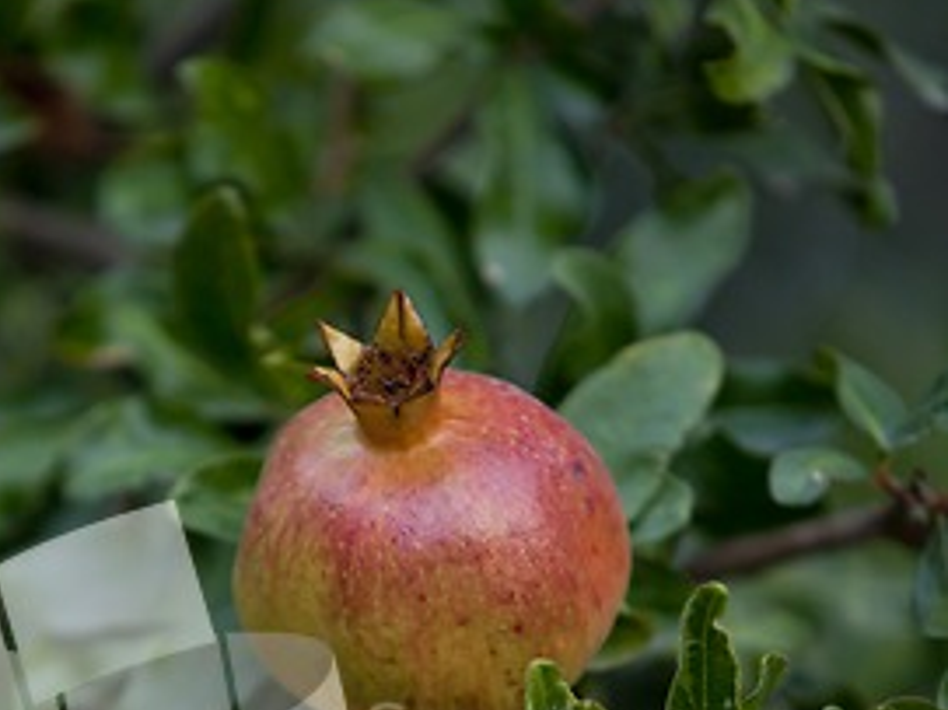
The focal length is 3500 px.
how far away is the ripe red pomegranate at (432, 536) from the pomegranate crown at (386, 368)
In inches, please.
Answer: About 1.3 inches.
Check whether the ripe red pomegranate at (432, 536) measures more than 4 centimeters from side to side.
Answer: Yep.
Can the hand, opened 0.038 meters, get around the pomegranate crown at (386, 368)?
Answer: Yep.
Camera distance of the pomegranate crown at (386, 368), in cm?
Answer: About 67.8 centimeters.
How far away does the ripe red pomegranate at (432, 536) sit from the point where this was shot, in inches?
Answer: About 26.8 inches.
